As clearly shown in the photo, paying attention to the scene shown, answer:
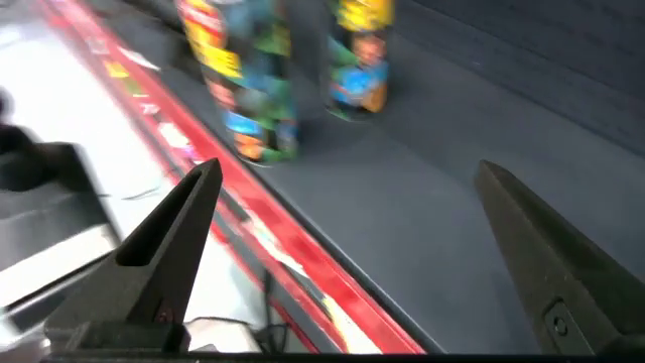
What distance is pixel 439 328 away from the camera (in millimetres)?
244

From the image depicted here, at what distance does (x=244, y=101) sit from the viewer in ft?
0.871

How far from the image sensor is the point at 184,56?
45.7 centimetres

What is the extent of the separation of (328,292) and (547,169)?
243mm

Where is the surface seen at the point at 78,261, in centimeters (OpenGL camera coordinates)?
(-33.7, -10.9, -45.9)

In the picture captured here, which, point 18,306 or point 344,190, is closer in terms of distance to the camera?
point 344,190

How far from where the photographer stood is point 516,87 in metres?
0.384

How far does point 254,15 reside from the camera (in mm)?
213

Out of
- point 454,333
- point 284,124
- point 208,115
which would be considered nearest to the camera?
point 454,333

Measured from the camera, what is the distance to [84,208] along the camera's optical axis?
19.85 inches

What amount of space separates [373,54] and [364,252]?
175 millimetres

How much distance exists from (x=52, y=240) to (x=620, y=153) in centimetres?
70.8

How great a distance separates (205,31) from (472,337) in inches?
11.11

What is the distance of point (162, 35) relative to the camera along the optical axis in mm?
492

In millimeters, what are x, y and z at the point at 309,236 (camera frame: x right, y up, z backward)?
(-10, -47, -295)

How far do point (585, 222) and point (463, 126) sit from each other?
0.462ft

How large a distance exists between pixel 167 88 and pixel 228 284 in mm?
906

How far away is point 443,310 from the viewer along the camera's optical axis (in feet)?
0.824

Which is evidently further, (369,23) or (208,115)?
(208,115)

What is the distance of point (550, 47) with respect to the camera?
1.100 ft

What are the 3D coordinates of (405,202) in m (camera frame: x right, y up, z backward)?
(0.078, -0.018, -0.306)

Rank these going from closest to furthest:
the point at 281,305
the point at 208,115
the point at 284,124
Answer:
the point at 284,124 → the point at 208,115 → the point at 281,305

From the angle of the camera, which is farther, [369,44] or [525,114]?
[525,114]
